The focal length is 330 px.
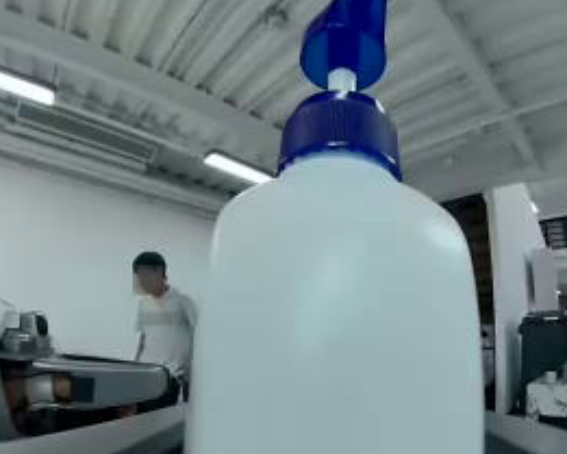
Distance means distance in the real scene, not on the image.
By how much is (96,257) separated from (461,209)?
411.3 centimetres

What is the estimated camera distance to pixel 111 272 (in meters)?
3.309

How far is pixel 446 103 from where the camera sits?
2.247m

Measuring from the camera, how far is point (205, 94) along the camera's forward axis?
246.1 centimetres

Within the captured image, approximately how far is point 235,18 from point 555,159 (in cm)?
284.8

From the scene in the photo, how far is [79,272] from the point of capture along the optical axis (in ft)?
10.205

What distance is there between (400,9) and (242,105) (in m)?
1.434

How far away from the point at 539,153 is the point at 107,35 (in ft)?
11.879

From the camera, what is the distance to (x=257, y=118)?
9.013 ft

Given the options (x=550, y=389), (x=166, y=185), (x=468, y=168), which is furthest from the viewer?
(x=166, y=185)

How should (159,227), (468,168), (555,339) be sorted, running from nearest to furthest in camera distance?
(555,339) → (468,168) → (159,227)

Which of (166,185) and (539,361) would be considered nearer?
(539,361)

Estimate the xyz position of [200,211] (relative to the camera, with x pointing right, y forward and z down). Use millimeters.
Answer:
(-1021, 4064, -189)

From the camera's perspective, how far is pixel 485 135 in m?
2.546

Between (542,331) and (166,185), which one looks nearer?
(542,331)

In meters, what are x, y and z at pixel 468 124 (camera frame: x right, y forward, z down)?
(1.477, 2.360, -0.850)

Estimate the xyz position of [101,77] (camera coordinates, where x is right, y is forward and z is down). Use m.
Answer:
(-1.262, 2.055, -1.018)

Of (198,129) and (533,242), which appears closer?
(198,129)

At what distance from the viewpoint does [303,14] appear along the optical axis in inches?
67.21

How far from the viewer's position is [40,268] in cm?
288.9

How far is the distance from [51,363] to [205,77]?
2.463 metres

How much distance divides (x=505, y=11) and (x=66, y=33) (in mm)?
2706

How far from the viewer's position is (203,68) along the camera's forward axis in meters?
2.212
